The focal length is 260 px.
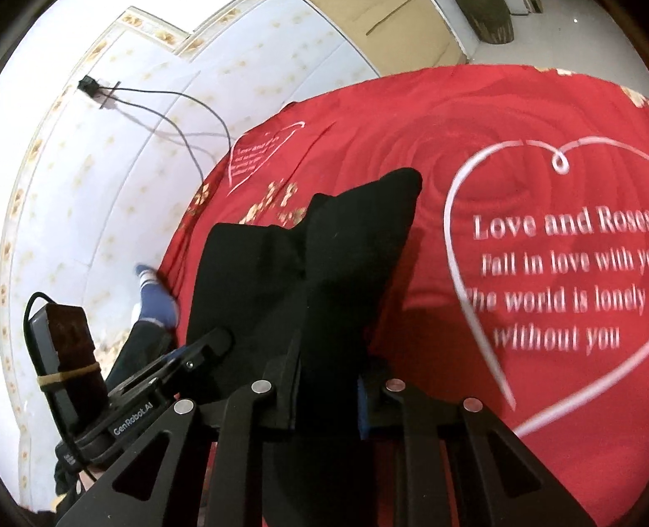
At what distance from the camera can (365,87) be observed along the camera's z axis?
370 mm

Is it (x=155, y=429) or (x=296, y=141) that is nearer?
(x=155, y=429)

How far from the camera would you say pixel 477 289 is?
13.9 centimetres

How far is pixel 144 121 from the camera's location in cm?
43.0

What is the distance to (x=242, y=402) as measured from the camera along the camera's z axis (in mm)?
69

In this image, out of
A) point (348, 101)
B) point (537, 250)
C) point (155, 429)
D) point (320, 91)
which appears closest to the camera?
point (155, 429)

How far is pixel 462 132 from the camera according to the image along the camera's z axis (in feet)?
0.600

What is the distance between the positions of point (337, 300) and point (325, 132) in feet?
1.038

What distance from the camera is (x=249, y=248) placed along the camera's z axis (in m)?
0.190

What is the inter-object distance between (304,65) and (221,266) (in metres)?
0.720

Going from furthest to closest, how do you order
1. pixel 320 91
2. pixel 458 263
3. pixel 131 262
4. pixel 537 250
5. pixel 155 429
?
pixel 320 91 > pixel 131 262 > pixel 458 263 > pixel 537 250 > pixel 155 429

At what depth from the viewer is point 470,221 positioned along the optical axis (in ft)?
0.515

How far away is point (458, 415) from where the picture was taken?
6.3cm

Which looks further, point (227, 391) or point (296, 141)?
point (296, 141)

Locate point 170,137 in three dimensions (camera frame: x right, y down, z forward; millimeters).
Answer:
(-375, -313, 487)

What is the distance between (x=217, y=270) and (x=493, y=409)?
0.713 feet

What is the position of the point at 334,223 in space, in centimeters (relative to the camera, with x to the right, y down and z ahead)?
(0.5, -2.1, 13.2)

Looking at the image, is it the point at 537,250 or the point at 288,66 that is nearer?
the point at 537,250

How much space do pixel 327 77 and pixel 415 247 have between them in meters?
0.741

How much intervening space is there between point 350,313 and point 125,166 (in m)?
0.648

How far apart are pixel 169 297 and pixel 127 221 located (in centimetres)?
23.0

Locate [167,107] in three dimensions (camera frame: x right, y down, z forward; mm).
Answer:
(-383, -385, 449)

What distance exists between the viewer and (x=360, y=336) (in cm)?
10.5
